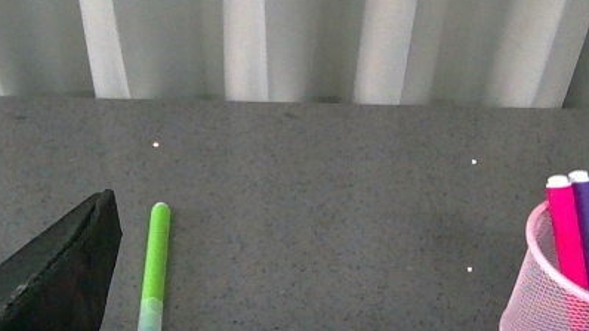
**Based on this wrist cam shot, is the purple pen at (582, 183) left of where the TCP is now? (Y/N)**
N.

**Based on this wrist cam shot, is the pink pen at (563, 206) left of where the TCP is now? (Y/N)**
N.

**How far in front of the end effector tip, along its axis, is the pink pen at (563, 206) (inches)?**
7.4 inches along the approach axis.

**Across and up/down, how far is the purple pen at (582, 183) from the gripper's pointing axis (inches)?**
Move 6.2 inches to the right and 5.7 inches down.

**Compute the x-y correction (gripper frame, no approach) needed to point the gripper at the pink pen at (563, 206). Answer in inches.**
The sideways and vertical offset from the gripper's axis to the pink pen at (563, 206) is 5.8 inches to the right and 6.3 inches down.

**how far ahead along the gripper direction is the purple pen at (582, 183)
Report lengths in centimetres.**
18.9 centimetres or so.

